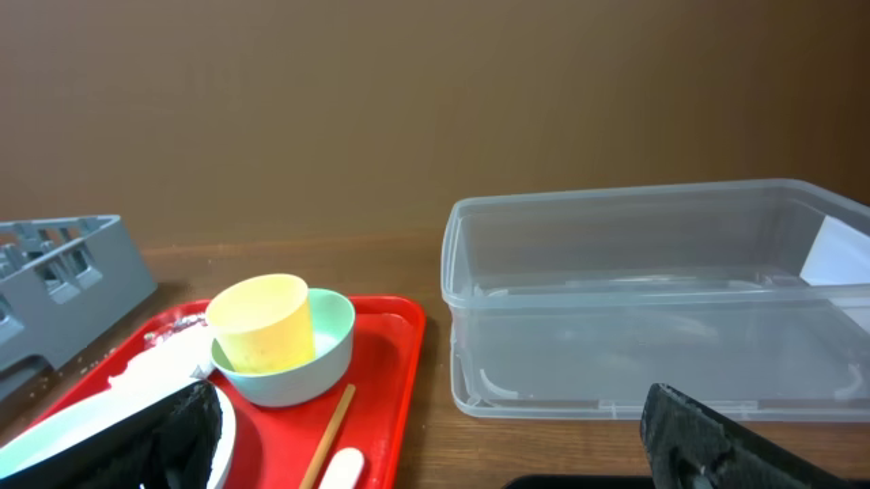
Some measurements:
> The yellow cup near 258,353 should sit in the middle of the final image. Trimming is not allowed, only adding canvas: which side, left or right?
left
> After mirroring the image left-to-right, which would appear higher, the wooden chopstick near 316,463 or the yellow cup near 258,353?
the yellow cup
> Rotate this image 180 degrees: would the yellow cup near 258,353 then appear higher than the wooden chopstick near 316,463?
no
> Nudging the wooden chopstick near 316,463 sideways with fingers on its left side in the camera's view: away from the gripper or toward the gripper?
toward the gripper
